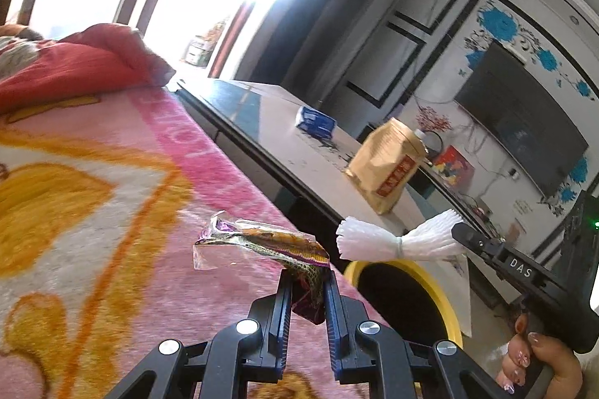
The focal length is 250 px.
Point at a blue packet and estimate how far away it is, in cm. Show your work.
Location: (310, 120)
Edge pixels: (296, 115), (332, 131)
Apparent span = sqrt((332 - 296)**2 + (131 - 115)**2) = 39 px
True span ~ 15.5 cm
Depth = focal length * true span / apparent span = 250 * 15.5 / 39 = 99.4 cm
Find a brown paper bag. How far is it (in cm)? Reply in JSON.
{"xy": [391, 152], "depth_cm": 69.3}
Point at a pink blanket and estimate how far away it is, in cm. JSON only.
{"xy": [97, 195], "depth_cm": 16.9}
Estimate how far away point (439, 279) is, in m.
0.678
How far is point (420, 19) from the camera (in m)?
1.638
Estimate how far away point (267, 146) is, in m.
0.707
